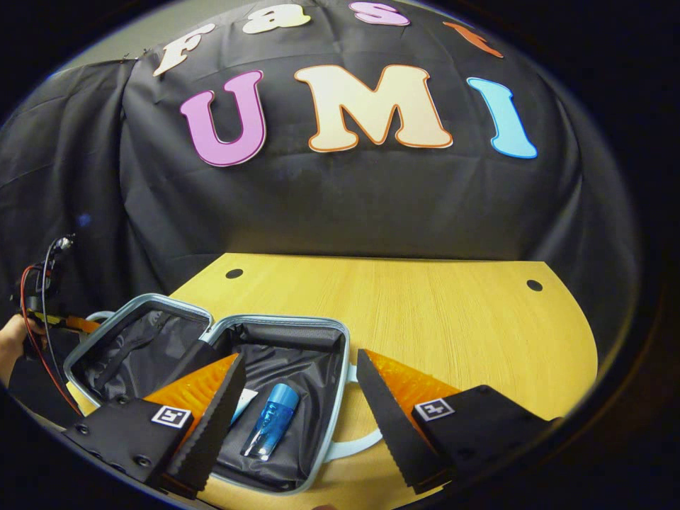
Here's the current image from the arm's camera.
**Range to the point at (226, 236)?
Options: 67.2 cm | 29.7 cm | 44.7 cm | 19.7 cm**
67.2 cm

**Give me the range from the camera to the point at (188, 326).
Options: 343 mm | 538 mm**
343 mm

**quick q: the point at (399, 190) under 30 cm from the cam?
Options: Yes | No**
No

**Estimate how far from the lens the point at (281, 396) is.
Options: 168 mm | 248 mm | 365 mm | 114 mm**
248 mm

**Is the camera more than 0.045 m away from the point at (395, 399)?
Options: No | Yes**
Yes

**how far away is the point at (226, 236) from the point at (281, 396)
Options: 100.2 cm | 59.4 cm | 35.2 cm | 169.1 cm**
59.4 cm

